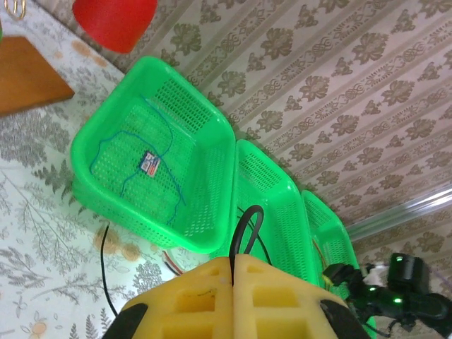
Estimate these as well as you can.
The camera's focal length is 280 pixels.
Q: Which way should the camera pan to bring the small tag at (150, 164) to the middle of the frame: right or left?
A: left
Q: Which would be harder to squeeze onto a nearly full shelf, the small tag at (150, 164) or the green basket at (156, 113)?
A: the green basket
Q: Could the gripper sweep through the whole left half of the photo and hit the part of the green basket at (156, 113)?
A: yes
